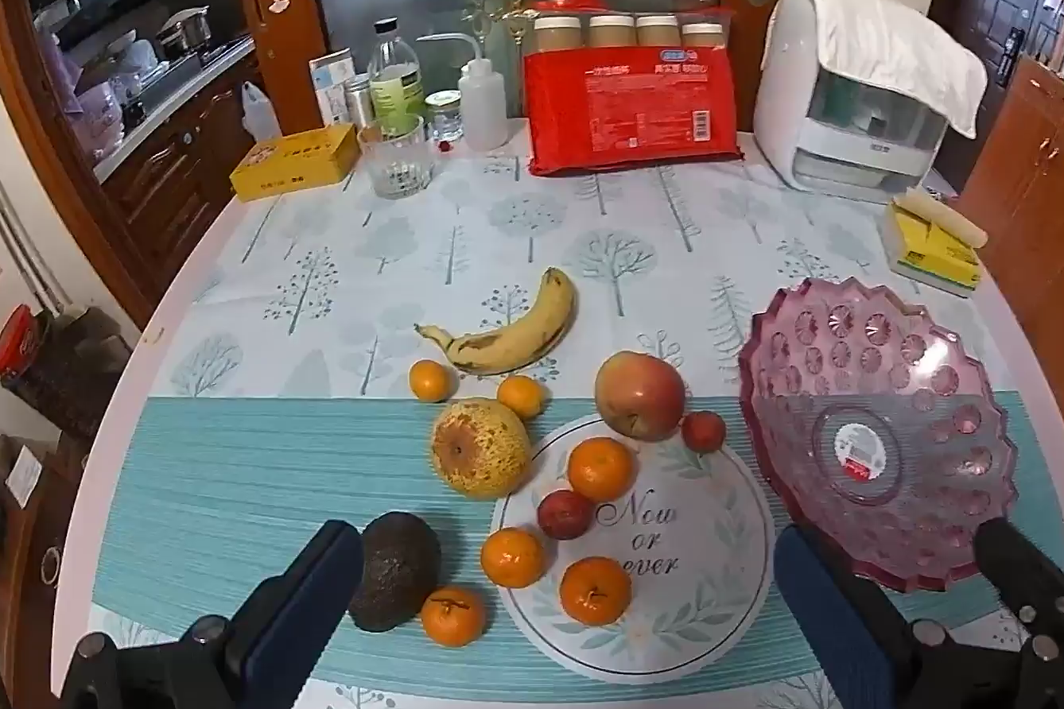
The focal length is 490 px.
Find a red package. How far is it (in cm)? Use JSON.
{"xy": [599, 105], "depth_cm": 50.9}
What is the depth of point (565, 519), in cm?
31.1
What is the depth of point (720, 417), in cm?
35.3
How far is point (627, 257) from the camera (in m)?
0.491
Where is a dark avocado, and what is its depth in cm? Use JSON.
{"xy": [400, 546], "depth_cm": 27.5}
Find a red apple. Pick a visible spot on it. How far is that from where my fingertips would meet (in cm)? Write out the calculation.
Where the fingertips would meet: pixel (562, 515), depth ≈ 13.1 cm
Red apple: pixel (638, 392), depth ≈ 33.3 cm
Ahead = object depth − fingertip depth = 33.3 − 13.1 = 20.2 cm
Right of the fingertips ≈ 5.2 cm
Down from the fingertips ≈ -3.2 cm
Distance = √(ahead² + right² + down²) = √(20.2² + 5.2² + (-3.2)²) = 21.1 cm
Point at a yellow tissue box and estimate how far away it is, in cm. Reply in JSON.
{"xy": [320, 155], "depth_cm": 55.2}
